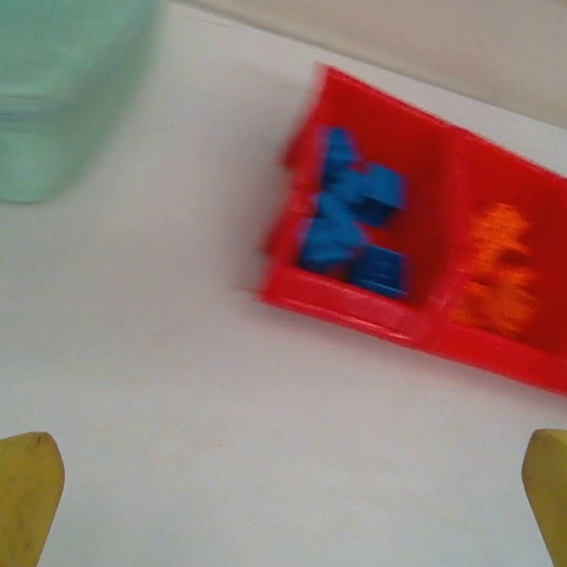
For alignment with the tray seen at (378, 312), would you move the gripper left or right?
right
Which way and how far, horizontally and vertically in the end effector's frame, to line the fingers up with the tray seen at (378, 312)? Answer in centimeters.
right: 6.0, down: 8.2
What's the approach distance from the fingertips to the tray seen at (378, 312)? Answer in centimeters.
20.5
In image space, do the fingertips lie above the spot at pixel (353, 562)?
yes
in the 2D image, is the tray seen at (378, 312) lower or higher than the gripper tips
higher
